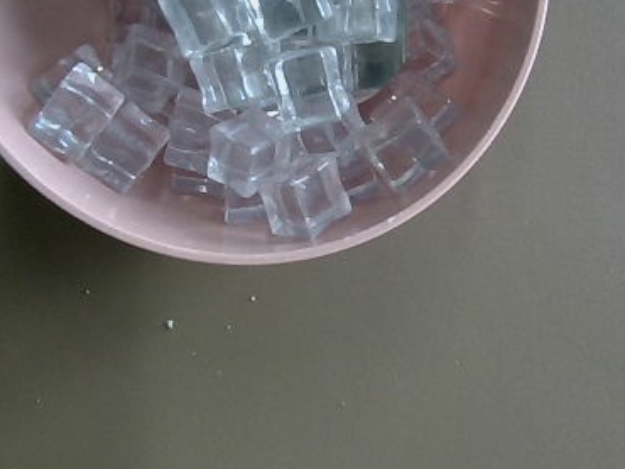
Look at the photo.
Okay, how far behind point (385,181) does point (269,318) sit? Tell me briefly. Approximately 2.7 in.
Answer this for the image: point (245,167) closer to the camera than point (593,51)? yes
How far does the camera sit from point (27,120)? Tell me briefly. About 10.9 in from the camera.
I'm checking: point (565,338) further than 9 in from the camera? yes
